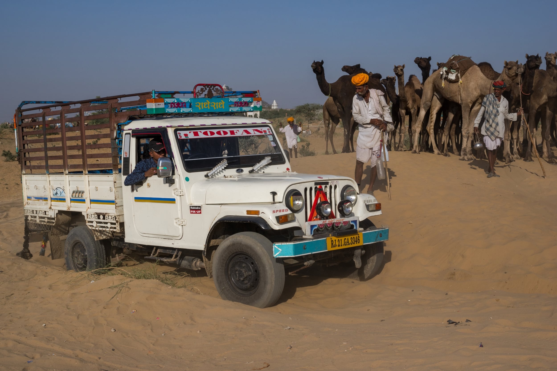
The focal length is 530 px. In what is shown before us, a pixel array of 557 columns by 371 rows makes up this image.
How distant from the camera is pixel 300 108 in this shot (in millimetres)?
45500

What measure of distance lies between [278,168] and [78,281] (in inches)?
111

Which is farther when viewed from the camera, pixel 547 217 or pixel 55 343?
pixel 547 217

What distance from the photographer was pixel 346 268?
6754mm

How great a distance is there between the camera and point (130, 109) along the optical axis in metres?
7.07

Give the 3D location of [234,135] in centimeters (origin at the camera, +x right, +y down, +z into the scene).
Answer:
(-53, -60, 639)

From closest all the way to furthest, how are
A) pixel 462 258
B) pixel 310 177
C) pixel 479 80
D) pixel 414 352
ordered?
pixel 414 352 < pixel 310 177 < pixel 462 258 < pixel 479 80

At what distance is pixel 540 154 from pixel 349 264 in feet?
32.9

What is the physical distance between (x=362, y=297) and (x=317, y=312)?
0.78 meters

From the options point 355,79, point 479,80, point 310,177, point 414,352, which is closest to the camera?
point 414,352

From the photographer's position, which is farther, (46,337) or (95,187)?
(95,187)

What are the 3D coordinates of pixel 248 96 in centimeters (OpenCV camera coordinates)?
(-41, -123, 734)

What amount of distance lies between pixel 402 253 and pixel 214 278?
2.91m

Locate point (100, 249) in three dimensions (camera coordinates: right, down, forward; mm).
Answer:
(-2439, 872, 7262)

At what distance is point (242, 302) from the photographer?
17.7 ft

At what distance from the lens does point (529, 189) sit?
10516mm

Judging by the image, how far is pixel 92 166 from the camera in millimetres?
7336

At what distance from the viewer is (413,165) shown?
1171cm

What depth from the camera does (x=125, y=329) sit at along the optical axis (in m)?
4.84

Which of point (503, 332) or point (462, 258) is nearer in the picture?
point (503, 332)

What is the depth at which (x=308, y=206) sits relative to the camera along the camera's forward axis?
545cm

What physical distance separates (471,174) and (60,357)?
30.3 feet

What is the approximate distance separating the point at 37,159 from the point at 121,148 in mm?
2379
